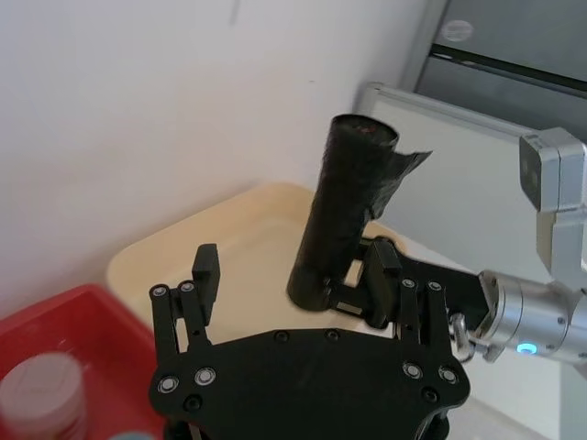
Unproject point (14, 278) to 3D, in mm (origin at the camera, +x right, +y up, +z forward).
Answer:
(-268, -52, 343)

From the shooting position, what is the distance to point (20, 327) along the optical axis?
31.0cm

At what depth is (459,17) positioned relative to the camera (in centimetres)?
87.6

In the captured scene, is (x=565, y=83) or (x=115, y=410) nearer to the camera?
(x=115, y=410)

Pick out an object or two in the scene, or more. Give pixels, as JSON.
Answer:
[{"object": "bag", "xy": [344, 215]}]

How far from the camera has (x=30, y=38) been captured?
26.9cm

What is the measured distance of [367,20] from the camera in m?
0.674

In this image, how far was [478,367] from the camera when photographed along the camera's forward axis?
1.530ft

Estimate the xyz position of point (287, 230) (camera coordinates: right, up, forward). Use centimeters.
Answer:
(-1.1, -1.1, 63.0)

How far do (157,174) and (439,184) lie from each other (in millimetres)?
611

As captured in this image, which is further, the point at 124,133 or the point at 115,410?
the point at 124,133

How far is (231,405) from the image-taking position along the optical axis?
9.6 cm

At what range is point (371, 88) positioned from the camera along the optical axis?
0.772 meters

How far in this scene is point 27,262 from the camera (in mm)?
346

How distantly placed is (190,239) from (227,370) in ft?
1.307

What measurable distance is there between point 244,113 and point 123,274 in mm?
268

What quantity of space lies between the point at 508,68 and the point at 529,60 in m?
0.044

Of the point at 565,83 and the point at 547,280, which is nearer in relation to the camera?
the point at 547,280
